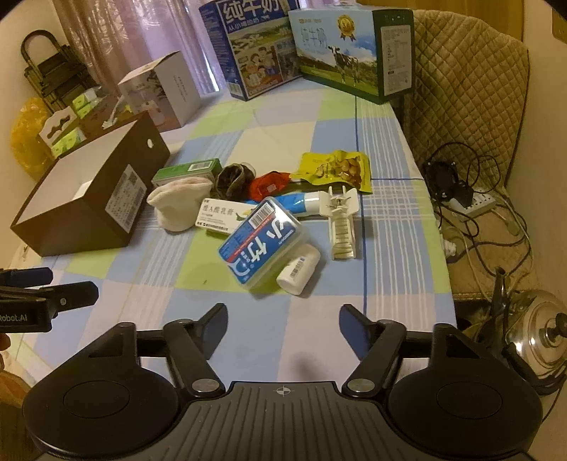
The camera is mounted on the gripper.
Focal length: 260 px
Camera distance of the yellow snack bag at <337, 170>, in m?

0.335 meters

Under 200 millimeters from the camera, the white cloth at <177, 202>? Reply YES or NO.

NO

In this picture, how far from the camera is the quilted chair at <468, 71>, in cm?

43.7 centimeters

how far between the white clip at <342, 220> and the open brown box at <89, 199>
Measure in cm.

32.6 centimeters

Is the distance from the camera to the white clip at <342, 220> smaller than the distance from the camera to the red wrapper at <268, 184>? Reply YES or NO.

YES

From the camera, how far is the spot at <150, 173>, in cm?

43.0 centimeters

